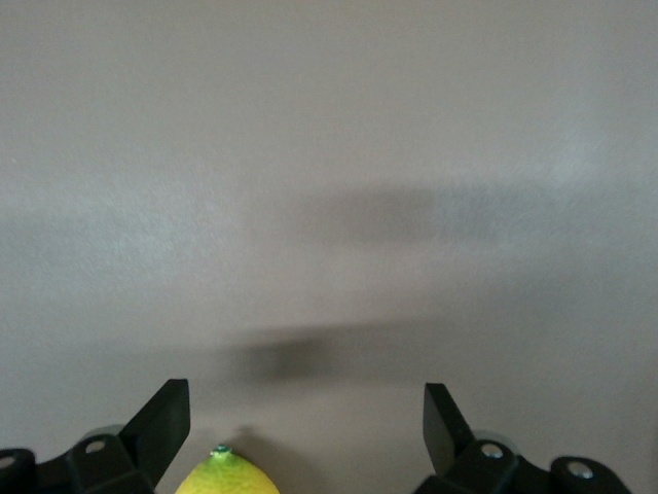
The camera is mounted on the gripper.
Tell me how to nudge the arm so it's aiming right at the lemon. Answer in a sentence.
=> The lateral and vertical move bringing the gripper in line with the lemon is 4.2 centimetres left and 4.7 centimetres down.
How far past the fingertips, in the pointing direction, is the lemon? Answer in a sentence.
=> Looking down the gripper's axis, the fingertips are behind the lemon by 2.3 centimetres.
